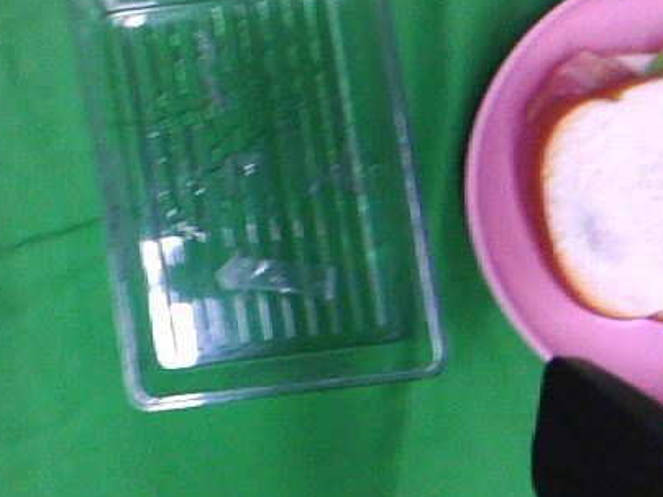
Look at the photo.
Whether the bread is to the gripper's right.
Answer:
Yep.
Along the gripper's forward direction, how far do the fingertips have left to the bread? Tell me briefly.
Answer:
23.1 centimetres from the fingertips.
